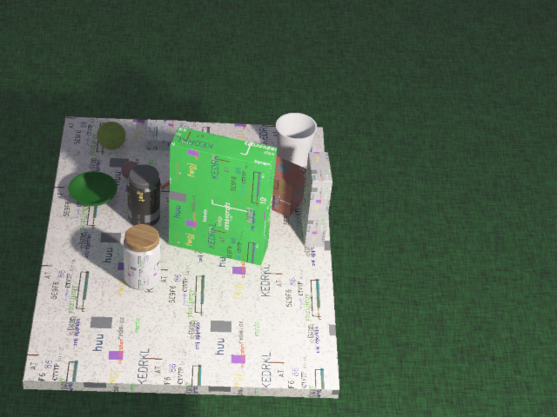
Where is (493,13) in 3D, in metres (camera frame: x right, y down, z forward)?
(0.817, -0.741, 4.832)

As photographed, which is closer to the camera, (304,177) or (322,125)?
(304,177)

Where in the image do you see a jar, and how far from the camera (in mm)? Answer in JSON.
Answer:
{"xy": [142, 256], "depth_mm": 2486}

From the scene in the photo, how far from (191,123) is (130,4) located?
189.1 cm

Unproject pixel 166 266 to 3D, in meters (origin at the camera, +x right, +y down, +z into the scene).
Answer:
(-0.229, 0.119, 2.610)

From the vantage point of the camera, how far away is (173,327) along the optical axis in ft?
8.181

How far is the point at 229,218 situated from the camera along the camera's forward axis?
2558mm

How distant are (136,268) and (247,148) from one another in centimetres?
32.5

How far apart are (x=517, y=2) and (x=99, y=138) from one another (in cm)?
253.6

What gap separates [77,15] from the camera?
4643 mm

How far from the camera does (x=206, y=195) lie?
252.9 cm

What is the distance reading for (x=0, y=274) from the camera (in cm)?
370.4

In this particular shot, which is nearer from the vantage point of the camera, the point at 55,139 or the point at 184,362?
the point at 184,362

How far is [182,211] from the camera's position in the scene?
257.7cm

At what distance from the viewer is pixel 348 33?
467.6 cm

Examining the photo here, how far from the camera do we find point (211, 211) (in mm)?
2556

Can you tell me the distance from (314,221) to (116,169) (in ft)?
1.585

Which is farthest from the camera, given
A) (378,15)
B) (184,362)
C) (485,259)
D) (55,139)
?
(378,15)
